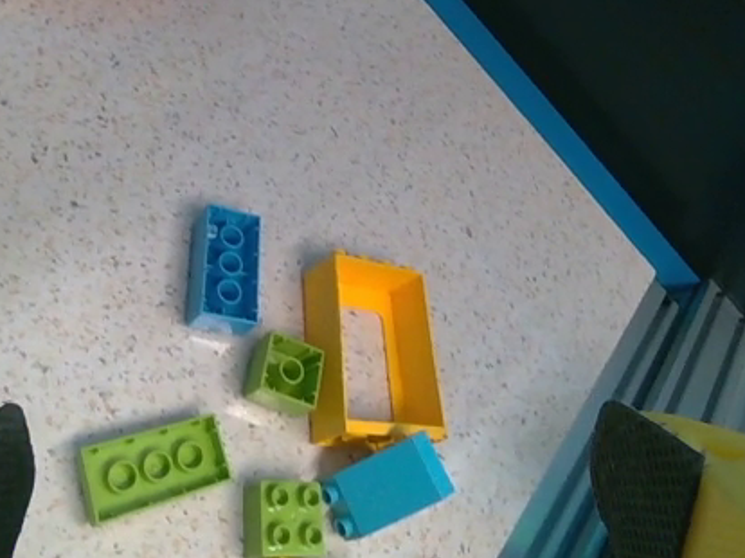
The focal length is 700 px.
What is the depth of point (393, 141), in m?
0.510
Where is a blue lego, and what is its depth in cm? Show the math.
Pixel: (402, 479)
Edges: (371, 457), (400, 519)
Apparent size = sqrt((400 - 371)**2 + (519 - 457)**2) = 68 px
Physical size ~ 3.1 cm
Distance from the camera = focal length * physical size / apparent size = 700 * 3.1 / 68 = 31.9 cm
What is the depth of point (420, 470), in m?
0.331
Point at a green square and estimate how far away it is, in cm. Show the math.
Pixel: (281, 510)
Edges: (245, 519), (323, 519)
Apparent size = 323 - 245 = 78 px
Physical size ~ 3.6 cm
Distance from the camera = focal length * physical size / apparent size = 700 * 3.6 / 78 = 32.3 cm
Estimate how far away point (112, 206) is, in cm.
37.2
